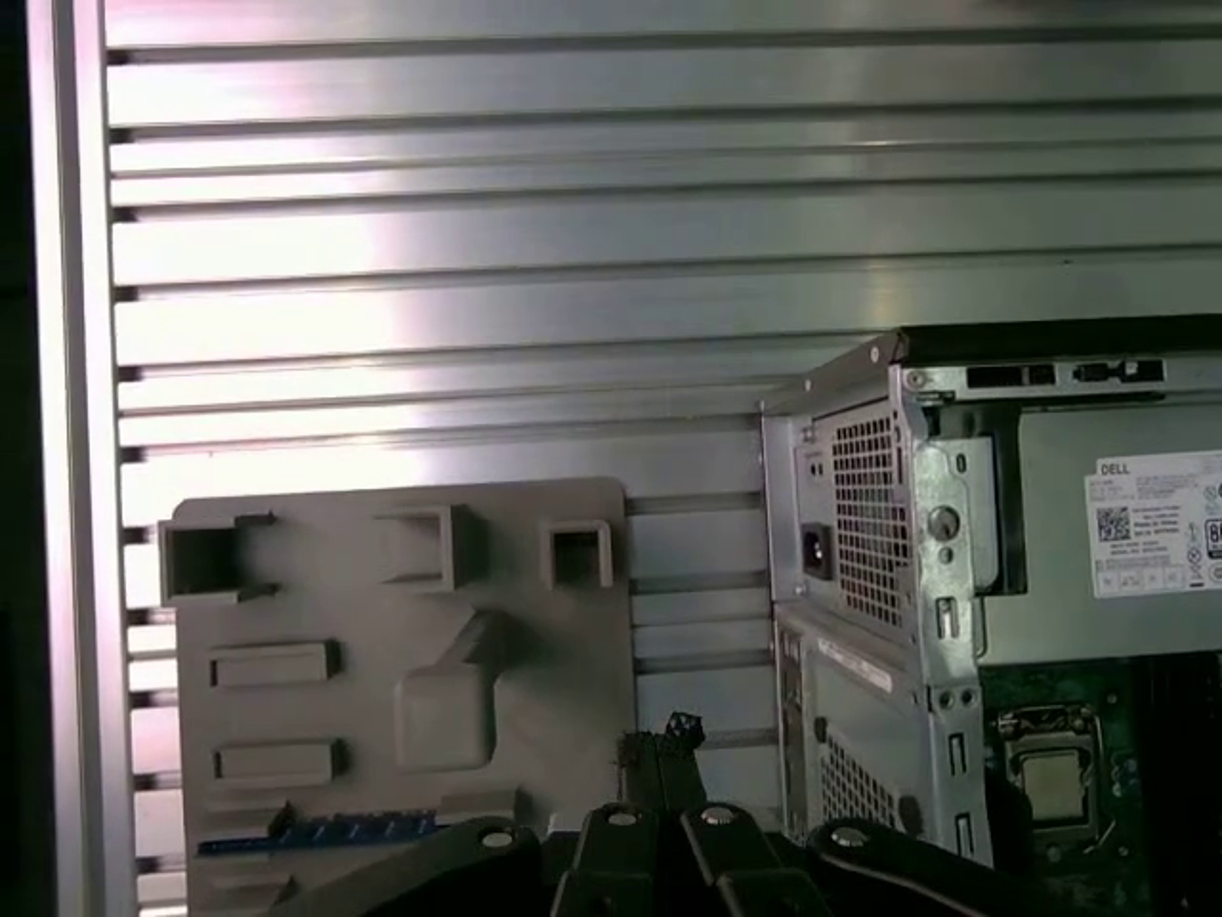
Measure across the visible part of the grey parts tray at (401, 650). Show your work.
True span ≈ 21.8 cm
Edges: (180, 711), (634, 681)
Apparent span = √((634 − 180)² + (711 − 681)²) = 455 px
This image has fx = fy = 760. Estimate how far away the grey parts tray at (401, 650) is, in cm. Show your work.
Depth = focal length × true span / apparent span = 760 × 21.8 / 455 = 36.4 cm
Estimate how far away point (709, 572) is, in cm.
38.1
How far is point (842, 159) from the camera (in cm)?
39.1
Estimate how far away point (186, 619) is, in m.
0.361
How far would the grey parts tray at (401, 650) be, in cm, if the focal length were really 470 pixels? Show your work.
Depth = focal length × true span / apparent span = 470 × 21.8 / 455 = 22.5 cm
